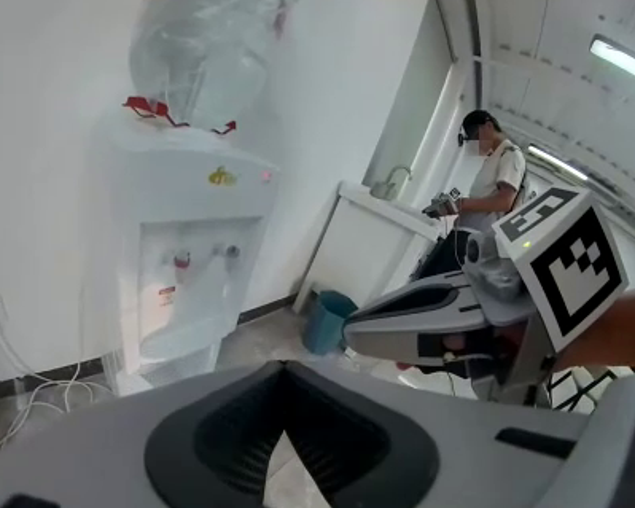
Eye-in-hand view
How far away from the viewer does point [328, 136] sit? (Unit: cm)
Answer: approximately 93.6 centimeters
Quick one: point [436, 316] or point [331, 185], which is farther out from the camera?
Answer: point [331, 185]
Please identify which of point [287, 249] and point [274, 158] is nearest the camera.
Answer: point [274, 158]
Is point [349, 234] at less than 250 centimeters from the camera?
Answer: yes
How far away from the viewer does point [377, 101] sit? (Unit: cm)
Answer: approximately 108.2 centimeters
